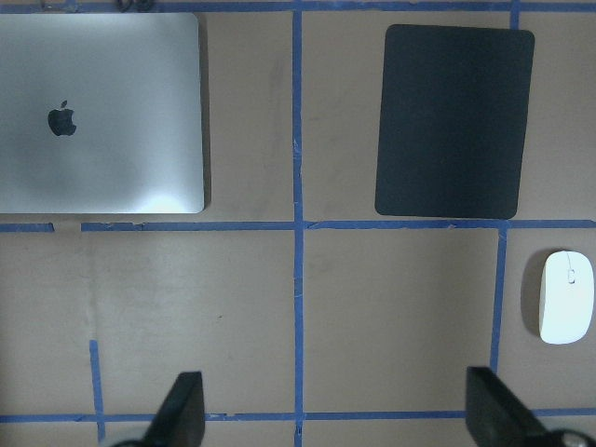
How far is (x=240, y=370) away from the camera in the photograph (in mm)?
527

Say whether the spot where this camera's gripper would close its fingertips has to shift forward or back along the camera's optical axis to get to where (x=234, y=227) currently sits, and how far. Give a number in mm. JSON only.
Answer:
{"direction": "forward", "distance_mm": 341}

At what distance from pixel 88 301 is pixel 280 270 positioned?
0.759 feet

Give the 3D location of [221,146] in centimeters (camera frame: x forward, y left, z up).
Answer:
(48.7, 8.9, 8.6)

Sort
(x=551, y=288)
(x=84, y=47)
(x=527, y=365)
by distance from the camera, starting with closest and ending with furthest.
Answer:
(x=84, y=47), (x=551, y=288), (x=527, y=365)

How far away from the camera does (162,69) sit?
1.535 ft

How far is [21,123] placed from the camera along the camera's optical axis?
472mm

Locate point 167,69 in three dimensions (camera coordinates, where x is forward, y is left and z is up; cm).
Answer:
(46.8, 14.3, 16.7)

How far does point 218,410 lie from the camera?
53.5cm

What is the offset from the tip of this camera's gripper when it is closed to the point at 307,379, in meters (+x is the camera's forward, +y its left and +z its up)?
(0.370, 0.002, -0.133)

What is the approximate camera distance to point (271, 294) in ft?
1.686

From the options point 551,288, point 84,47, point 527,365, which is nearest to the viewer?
point 84,47

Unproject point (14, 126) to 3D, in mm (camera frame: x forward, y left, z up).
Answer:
(472, 313, 107)

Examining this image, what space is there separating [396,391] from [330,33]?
16.80 inches

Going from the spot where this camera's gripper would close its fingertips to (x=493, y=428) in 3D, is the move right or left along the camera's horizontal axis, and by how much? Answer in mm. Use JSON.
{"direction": "right", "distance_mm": 44}

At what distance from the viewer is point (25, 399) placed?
1.739 ft

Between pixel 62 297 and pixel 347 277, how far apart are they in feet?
1.108

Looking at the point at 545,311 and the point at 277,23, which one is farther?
the point at 545,311

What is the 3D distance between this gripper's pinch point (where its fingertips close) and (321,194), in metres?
0.349

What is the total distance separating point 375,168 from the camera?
49.2cm

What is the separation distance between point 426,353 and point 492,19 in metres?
0.389

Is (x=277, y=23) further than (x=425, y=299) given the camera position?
No

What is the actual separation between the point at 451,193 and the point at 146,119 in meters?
0.351

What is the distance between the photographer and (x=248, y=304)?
20.28 inches

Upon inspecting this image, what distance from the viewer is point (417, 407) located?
0.538 meters

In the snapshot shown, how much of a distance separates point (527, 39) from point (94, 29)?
1.537 feet
